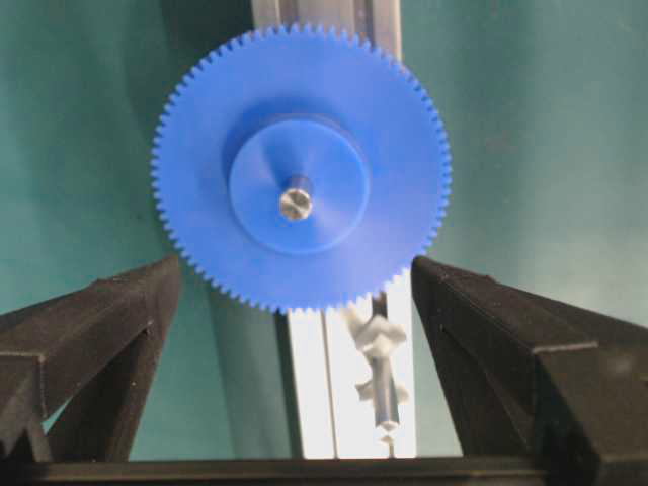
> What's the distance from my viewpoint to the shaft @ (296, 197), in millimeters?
Roughly 231 mm.
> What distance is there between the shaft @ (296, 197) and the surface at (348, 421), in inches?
About 6.3 in apart.
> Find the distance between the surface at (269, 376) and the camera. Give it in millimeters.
Its depth is about 351 mm.
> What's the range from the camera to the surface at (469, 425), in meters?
0.129 m or so.
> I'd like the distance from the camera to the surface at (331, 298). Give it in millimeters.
It's about 273 mm away.
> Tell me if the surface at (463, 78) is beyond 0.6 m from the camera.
No
